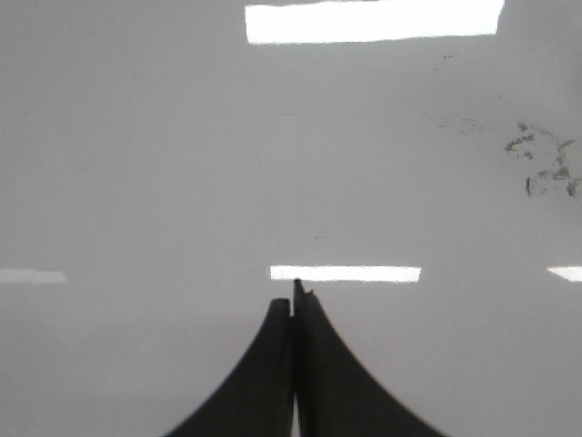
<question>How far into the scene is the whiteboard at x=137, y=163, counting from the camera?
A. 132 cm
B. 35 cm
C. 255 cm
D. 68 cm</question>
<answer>B</answer>
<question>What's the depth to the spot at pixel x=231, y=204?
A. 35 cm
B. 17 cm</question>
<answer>A</answer>
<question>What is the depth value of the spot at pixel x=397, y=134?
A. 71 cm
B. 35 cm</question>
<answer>B</answer>
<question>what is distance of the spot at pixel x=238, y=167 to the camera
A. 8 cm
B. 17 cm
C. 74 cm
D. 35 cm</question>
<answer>D</answer>
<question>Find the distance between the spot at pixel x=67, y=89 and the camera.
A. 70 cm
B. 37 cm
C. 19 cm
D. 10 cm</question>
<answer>B</answer>
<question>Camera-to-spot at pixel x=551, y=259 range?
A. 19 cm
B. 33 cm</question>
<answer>B</answer>
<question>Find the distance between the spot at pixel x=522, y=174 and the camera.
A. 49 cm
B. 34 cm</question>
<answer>B</answer>
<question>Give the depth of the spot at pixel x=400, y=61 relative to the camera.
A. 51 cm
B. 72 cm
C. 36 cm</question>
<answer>C</answer>
